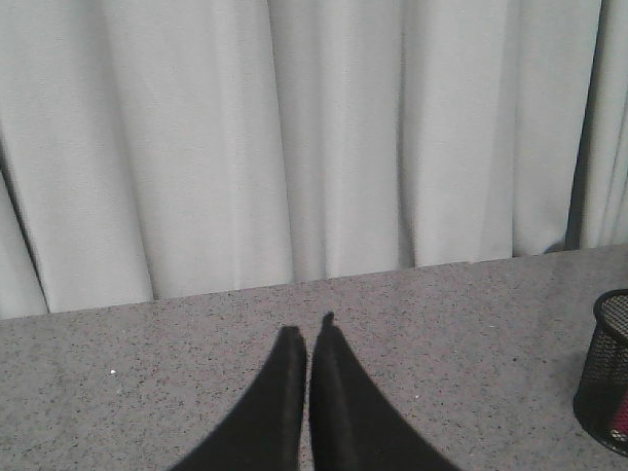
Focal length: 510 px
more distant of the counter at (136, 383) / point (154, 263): point (154, 263)
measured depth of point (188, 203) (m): 0.55
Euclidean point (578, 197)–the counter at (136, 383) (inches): 23
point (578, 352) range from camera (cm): 49
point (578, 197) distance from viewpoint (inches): 27
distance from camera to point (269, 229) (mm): 555
